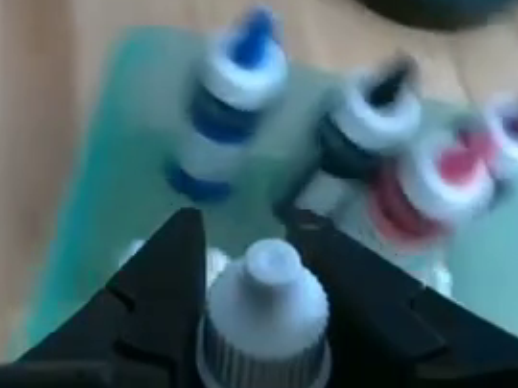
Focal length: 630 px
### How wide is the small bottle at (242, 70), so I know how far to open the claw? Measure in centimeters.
2.8 centimeters

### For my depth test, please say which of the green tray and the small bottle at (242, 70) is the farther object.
the green tray

